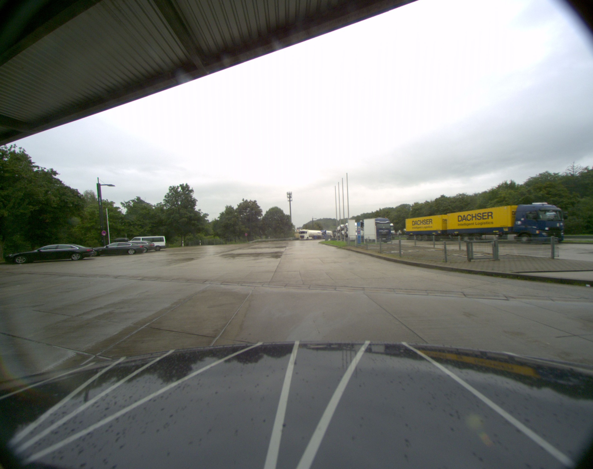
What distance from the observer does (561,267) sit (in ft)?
25.0

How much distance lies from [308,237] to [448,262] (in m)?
60.2

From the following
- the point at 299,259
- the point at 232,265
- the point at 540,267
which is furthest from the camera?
the point at 299,259

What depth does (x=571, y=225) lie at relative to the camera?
100.0 ft

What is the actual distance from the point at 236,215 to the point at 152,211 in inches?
736

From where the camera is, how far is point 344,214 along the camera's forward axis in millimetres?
31576

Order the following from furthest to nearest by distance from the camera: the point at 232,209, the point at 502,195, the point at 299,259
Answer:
the point at 232,209 → the point at 502,195 → the point at 299,259

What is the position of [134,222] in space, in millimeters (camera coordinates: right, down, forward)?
(-30238, -2662, 38631)

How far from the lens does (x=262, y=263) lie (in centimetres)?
1260

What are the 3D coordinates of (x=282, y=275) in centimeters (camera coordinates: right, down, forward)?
(-64, 159, 865)

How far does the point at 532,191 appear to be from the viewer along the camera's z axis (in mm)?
34903

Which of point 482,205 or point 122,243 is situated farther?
point 482,205

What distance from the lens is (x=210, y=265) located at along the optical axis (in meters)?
12.1

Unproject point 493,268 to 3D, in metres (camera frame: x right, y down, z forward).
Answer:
(7.34, 1.19, 7.83)

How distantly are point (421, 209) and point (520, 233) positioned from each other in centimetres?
3700

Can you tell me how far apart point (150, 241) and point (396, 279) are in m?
28.6

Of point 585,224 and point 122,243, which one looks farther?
point 585,224

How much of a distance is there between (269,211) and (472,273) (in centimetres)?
6147

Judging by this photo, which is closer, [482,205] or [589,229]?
[589,229]

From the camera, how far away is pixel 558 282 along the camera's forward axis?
5656 mm

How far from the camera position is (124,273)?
10.3 metres

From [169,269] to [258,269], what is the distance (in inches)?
191

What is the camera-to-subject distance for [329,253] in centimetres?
1740
